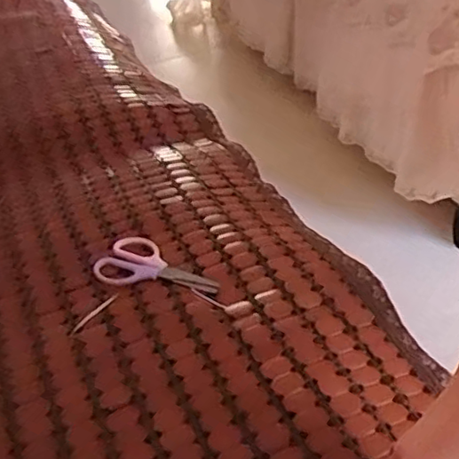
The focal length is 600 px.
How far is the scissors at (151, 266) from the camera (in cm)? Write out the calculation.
Opposite edges: (92, 271), (218, 283)
True size parallel to the image plane ≈ 11.4 cm
Size in pixels = √((218 - 92)² + (283 - 271)²) = 127 px
Distance = focal length · true size / size in pixels = 600 · 11.4 / 127 = 53.9 cm
